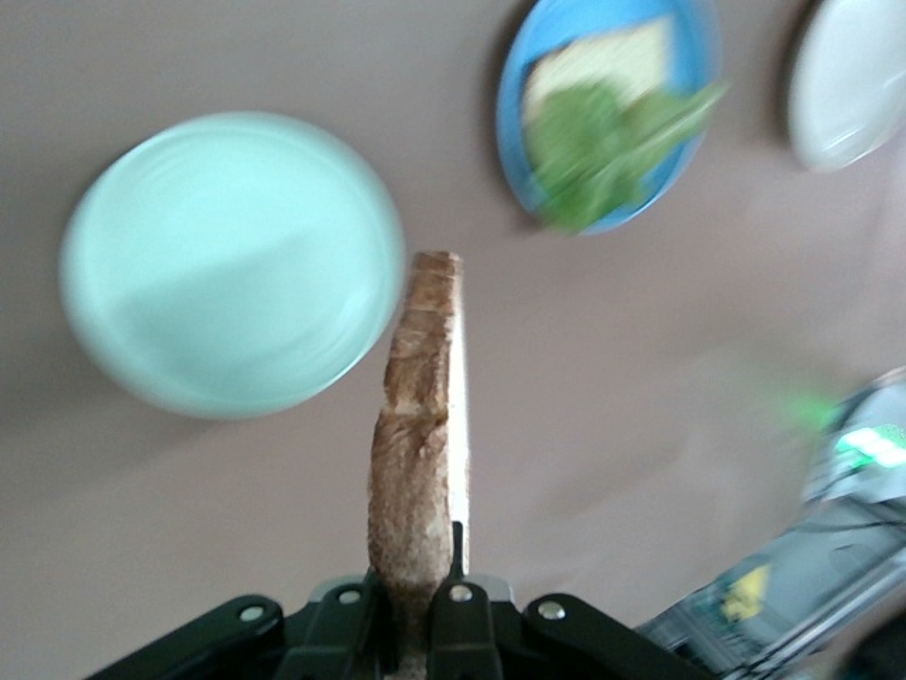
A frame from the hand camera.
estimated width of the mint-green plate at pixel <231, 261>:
224 millimeters
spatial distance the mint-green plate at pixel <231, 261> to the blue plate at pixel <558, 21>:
289 millimeters
